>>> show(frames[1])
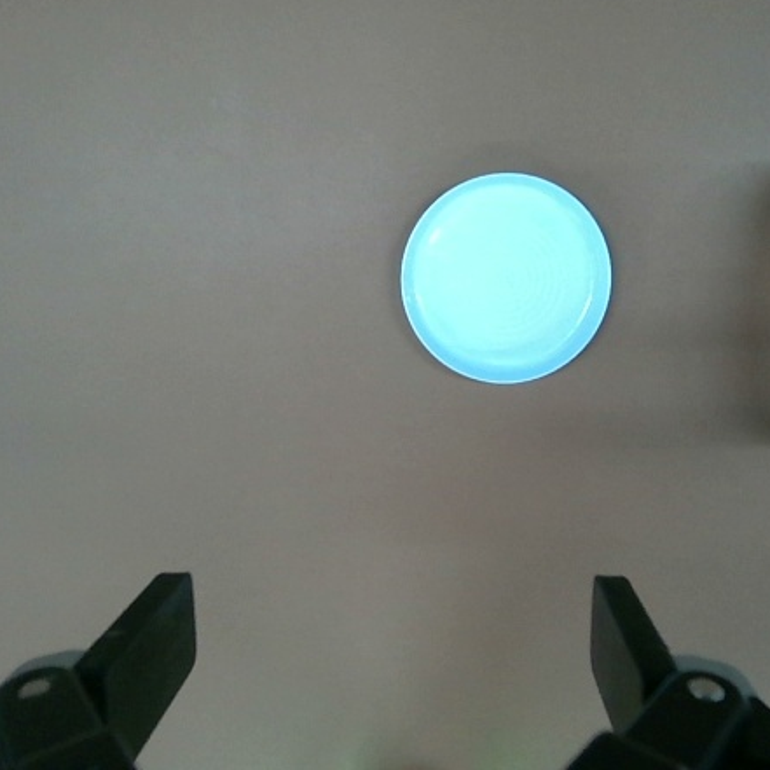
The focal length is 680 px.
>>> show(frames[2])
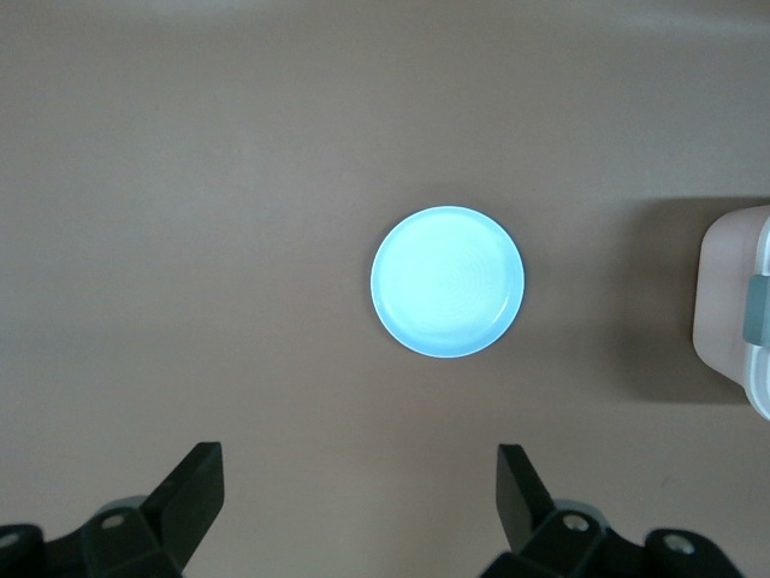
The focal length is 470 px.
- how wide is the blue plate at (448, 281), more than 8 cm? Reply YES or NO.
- YES
